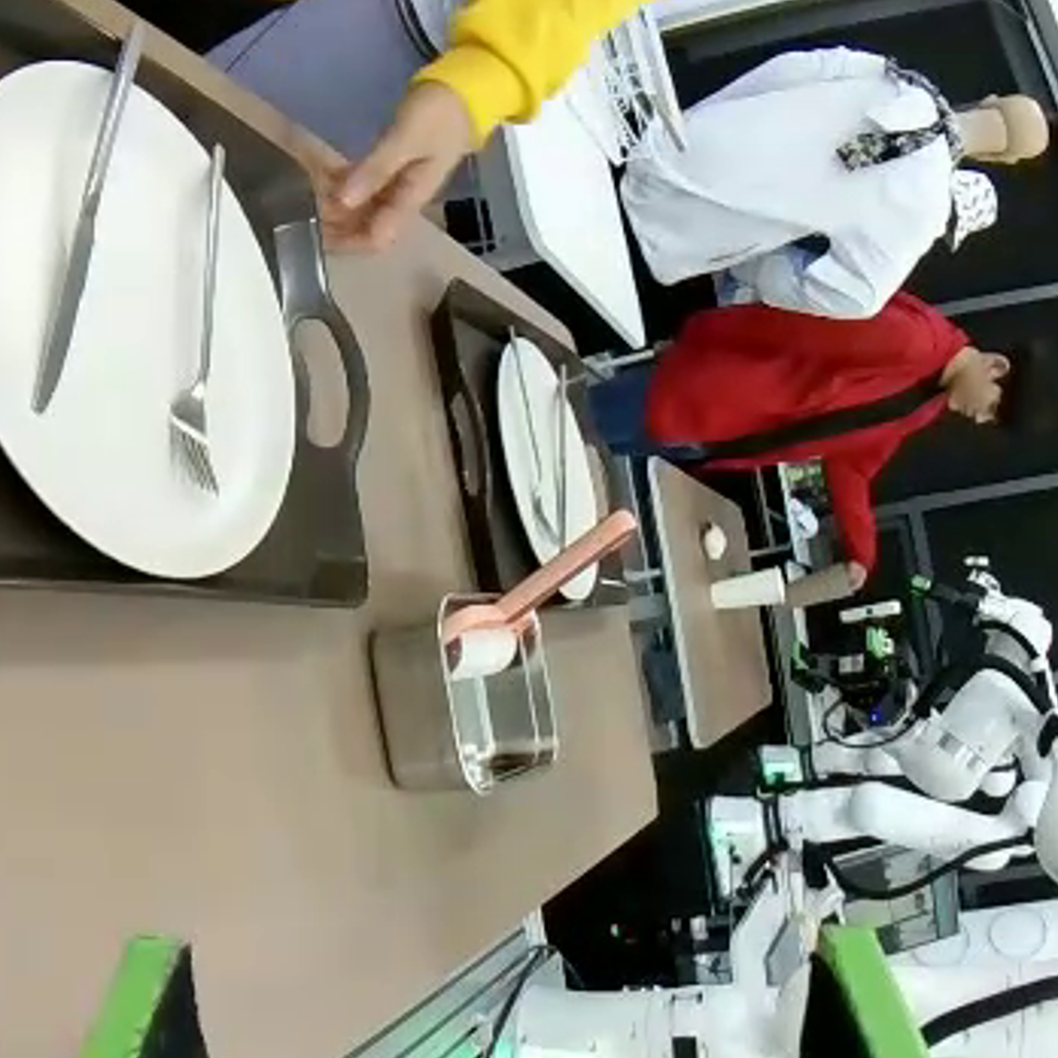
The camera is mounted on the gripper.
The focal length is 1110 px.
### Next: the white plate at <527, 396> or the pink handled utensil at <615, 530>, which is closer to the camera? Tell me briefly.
That's the pink handled utensil.

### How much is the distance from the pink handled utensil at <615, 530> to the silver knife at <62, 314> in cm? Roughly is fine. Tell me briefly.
38 centimeters

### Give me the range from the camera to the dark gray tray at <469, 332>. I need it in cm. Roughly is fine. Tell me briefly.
That's 94 centimeters.

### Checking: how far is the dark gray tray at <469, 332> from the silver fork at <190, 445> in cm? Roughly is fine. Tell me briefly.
Roughly 46 centimeters.

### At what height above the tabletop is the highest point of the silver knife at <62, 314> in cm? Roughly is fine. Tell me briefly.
Its top is 2 centimeters up.

